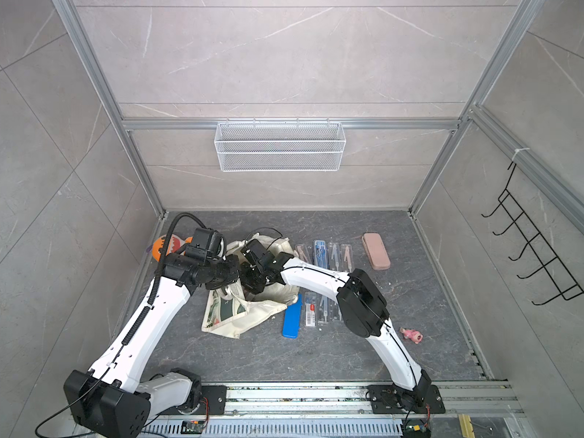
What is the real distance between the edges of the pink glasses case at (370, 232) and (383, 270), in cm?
16.5
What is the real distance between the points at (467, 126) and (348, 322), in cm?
83.8
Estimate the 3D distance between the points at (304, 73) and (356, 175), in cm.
46.0
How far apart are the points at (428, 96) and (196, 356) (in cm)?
112.5
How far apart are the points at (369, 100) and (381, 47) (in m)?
0.152
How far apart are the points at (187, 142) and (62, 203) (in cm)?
46.7
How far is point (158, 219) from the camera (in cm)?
126.5
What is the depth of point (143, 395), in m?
0.460
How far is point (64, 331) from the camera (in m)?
0.713
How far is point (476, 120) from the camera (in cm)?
85.6
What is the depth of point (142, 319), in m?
0.444
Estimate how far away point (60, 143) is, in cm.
68.8
